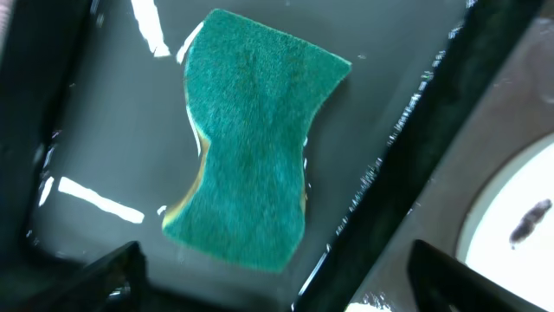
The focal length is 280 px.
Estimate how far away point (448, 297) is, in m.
0.074
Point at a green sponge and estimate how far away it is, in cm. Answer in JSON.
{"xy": [262, 77], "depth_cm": 12.3}
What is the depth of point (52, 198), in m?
0.157
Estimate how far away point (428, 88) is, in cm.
15.7
